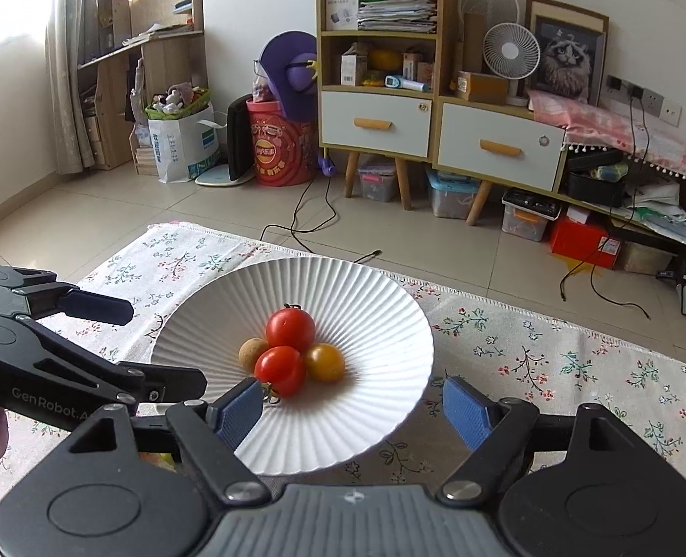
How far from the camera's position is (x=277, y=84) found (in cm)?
112.2

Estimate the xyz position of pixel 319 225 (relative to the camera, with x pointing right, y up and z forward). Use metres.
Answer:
(-0.072, 0.164, 1.133)

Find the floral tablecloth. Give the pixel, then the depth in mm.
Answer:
[579,368], 271 mm

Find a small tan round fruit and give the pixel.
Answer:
(252, 354)

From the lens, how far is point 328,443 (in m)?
0.198

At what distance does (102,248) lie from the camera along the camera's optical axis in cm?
111.2

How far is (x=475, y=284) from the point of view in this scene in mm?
900

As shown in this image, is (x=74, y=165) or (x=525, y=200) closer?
(x=525, y=200)

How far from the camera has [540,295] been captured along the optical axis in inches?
33.71

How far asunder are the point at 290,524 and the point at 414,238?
41.88 inches

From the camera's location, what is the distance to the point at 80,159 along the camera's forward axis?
170.1cm

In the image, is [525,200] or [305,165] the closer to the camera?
[525,200]

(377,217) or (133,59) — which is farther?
(133,59)

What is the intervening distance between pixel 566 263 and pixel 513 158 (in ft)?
1.156

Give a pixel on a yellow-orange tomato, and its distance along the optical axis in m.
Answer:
[325,363], 0.254 m

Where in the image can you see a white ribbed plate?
(395, 348)

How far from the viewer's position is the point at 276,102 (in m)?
1.200

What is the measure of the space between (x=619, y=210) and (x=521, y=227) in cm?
32.8

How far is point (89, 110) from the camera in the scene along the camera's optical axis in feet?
5.235

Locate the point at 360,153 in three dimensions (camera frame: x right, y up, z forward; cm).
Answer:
(5.7, 42.8, 121.4)

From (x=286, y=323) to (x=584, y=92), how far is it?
48.04 inches
